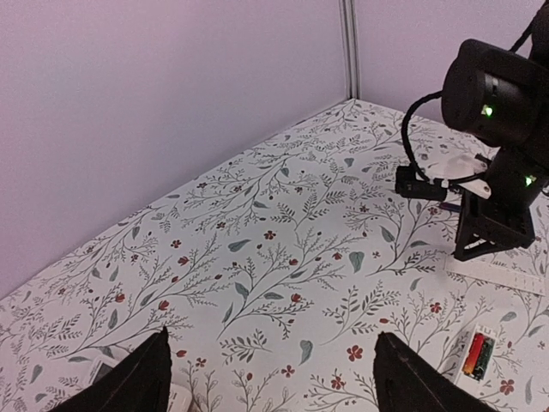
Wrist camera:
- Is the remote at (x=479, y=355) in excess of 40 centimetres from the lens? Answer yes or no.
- No
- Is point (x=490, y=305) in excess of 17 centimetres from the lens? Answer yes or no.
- Yes
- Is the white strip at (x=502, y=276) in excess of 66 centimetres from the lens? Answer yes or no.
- No
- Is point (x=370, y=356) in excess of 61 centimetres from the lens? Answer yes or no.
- No
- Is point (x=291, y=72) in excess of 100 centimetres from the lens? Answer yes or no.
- No
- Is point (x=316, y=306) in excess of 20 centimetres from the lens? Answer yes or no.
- Yes
